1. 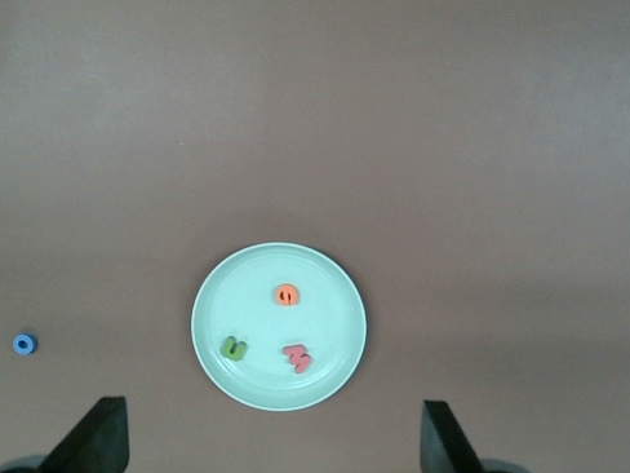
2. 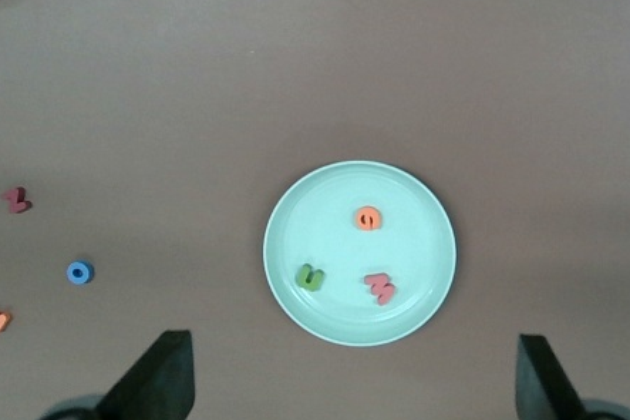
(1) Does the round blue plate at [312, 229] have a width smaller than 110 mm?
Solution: no
